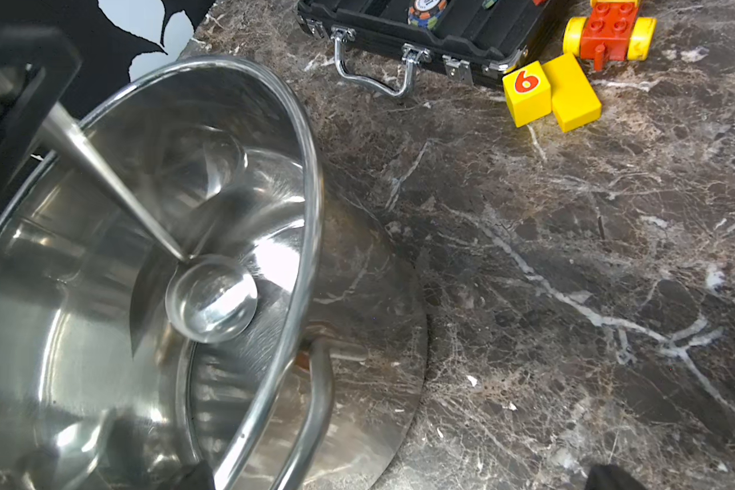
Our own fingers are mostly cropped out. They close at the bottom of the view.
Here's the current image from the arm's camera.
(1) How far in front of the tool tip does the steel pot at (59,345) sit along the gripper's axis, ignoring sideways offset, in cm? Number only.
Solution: 15.1
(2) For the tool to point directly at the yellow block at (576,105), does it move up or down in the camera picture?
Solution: up
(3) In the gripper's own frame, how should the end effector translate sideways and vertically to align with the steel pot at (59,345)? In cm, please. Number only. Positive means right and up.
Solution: (-23.6, -8.1)
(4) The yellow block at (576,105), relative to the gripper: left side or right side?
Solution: right
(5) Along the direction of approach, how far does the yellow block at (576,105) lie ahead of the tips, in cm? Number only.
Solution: 25.0
